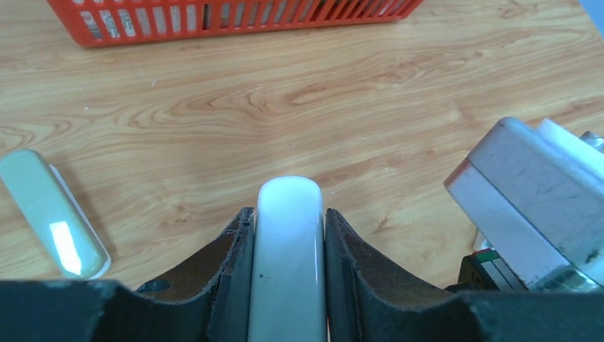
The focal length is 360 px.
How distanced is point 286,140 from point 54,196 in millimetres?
205

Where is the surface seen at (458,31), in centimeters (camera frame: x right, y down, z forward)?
(21.3, -19.0, 49.5)

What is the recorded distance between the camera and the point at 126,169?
0.32 meters

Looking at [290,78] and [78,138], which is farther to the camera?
[290,78]

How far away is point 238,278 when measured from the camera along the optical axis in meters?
0.08

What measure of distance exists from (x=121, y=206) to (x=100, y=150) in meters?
0.06

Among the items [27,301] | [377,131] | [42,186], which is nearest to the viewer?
[27,301]

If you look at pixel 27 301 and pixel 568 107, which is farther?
pixel 568 107

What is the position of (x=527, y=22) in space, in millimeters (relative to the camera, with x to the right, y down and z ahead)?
(337, -221, 543)

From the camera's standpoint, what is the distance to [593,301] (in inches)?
1.42

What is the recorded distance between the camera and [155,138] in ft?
1.09

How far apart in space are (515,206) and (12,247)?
0.34 m

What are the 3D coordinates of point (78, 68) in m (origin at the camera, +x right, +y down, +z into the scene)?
(-0.211, -0.096, 0.334)

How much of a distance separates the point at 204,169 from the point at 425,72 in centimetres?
29.7

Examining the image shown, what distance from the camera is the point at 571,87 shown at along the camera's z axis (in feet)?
1.70

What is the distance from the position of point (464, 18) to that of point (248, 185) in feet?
1.29

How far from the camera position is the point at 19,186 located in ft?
0.80

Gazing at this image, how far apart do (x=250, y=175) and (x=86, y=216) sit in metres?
0.14

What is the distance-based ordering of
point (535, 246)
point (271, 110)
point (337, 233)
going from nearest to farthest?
1. point (535, 246)
2. point (337, 233)
3. point (271, 110)

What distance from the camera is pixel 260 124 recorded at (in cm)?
36.6

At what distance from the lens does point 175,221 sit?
312 millimetres

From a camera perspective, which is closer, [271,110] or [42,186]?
[42,186]

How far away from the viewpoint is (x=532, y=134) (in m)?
0.08
